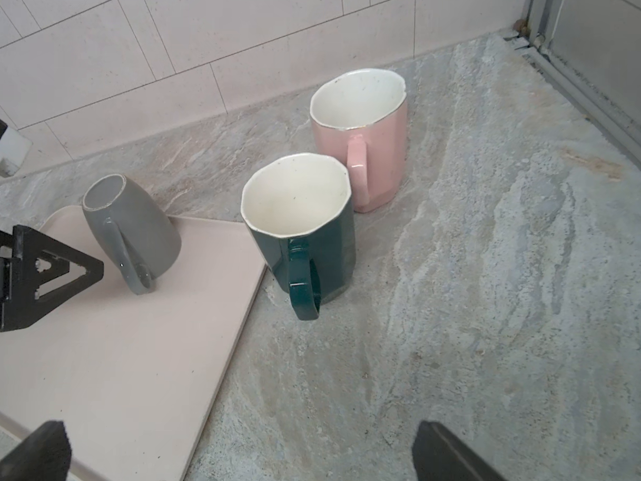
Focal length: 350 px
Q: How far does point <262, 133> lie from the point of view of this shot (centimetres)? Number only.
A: 52.8
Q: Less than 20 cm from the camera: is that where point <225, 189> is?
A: No
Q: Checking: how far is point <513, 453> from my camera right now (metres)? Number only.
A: 0.261
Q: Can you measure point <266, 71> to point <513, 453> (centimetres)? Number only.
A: 54.3
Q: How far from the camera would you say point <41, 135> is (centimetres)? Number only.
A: 57.8
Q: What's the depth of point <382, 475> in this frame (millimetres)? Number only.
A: 257
